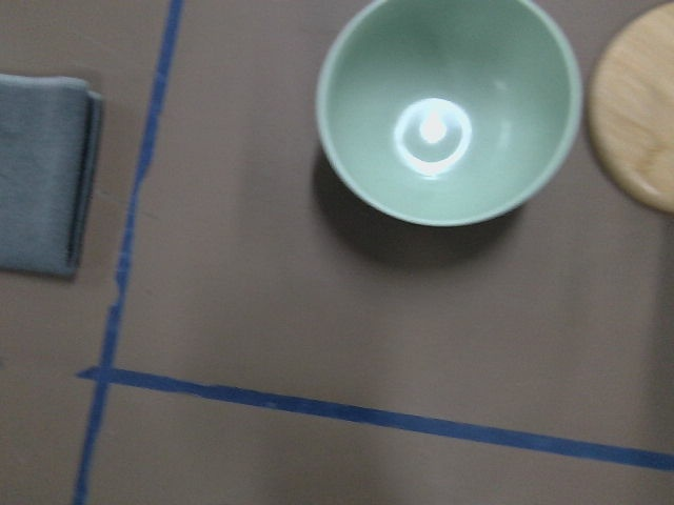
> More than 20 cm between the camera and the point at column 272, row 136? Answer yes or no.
yes
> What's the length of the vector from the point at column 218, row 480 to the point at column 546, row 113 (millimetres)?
Close to 297 mm.
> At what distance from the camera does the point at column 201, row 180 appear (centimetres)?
Its depth is about 32.0 cm.
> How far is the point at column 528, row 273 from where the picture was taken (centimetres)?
Somewhere near 29.9 cm.
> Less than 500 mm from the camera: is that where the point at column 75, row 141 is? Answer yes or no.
yes
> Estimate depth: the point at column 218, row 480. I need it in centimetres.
I'd say 30.8 cm.
